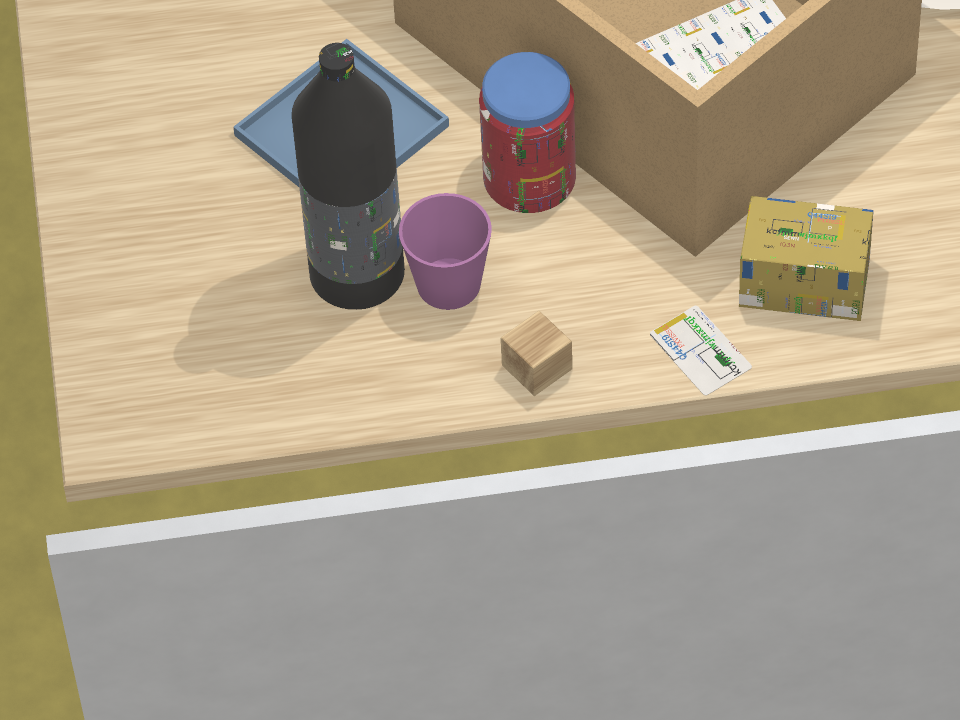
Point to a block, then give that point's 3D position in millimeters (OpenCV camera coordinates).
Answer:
(536, 353), at (50, -6, 3645)

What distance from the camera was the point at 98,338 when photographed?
3.726 meters

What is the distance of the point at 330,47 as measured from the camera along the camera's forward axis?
11.521 feet

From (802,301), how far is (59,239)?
69.0 centimetres

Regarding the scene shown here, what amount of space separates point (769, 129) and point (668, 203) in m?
0.114

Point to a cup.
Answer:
[446,248]

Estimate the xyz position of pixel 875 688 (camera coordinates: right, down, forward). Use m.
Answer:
(0.368, 0.306, 3.806)

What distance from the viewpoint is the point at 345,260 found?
12.053 feet

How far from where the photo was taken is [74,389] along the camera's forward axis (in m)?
3.694

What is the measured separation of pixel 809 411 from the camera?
4.751 metres

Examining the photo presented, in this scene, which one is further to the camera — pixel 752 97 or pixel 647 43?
pixel 647 43

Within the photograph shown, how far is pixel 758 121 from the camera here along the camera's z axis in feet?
12.083

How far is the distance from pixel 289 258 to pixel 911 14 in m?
0.618

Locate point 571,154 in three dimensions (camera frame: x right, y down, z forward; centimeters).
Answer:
(8.4, -18.9, 375.5)

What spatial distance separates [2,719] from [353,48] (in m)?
1.040

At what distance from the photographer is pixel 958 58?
388.1 cm

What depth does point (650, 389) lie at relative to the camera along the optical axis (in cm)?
367.4
